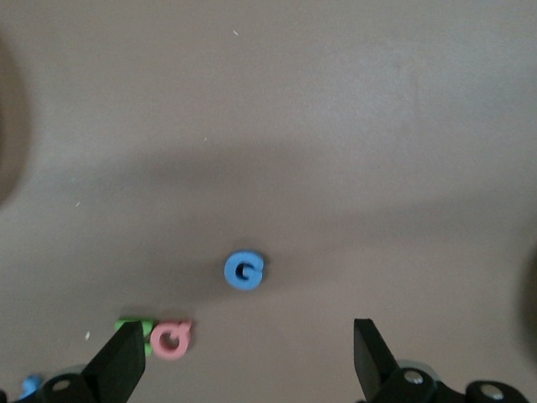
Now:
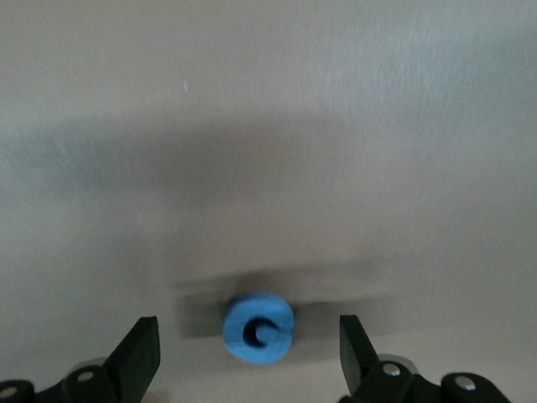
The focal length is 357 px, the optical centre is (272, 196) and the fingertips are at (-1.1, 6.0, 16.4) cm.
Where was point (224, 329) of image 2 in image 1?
[225, 269]
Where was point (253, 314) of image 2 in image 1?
[241, 260]
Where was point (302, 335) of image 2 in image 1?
[270, 274]
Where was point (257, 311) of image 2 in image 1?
[243, 259]
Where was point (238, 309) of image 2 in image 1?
[233, 258]
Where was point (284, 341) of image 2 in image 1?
[258, 277]
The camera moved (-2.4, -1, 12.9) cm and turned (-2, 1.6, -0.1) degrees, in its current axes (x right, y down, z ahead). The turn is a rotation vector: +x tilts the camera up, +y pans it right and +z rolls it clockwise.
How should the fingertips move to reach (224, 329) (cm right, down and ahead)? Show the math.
Match in image 1: (225, 269)
Lens distortion: small
Corrected for the turn = (225, 269) rotated by (2, -1.6, 0.1) degrees = (215, 256)
Parallax in y = 256 - 329 = -73 px
Pixels from centre = 256 - 196 = 60 px
Depth = (focal length * move down - pixels from centre * move ahead) / parallax = (357 * (-1) - 60 * 12.9) / (-73) = (-357 - 774) / (-73) = -1131 / (-73) = 15.5 cm
Right of the camera = (x - centre x) * depth / focal length = (224 - 272) * 15.5 / 357 = -2.1 cm
Down from the camera = (y - centre y) * depth / focal length = (329 - 196) * 15.5 / 357 = 5.8 cm
From the fingertips = (right, down, depth) - fingertips = (-2.1, 5.8, 15.5) - (-1.1, 6.0, 16.4) = (-1.0, -0.2, -0.9) cm
Would the fingertips close on that exact spot? yes
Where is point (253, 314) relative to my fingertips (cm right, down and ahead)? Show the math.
Match in image 1: (241, 260)
Lens distortion: small
Corrected for the turn = (241, 260) rotated by (2, -1.6, 0.1) degrees = (231, 247)
Parallax in y = 247 - 314 = -67 px
Pixels from centre = 247 - 196 = 51 px
Depth = (focal length * move down - pixels from centre * move ahead) / parallax = (357 * (-1) - 51 * 12.9) / (-67) = (-357 - 657.9) / (-67) = -1014.9 / (-67) = 15.1 cm
Right of the camera = (x - centre x) * depth / focal length = (253 - 272) * 15.1 / 357 = -0.8 cm
Down from the camera = (y - centre y) * depth / focal length = (314 - 196) * 15.1 / 357 = 5.0 cm
From the fingertips = (right, down, depth) - fingertips = (-0.8, 5.0, 15.1) - (-1.1, 6.0, 16.4) = (0.3, -1.0, -1.3) cm
Would the fingertips close on that exact spot? maybe
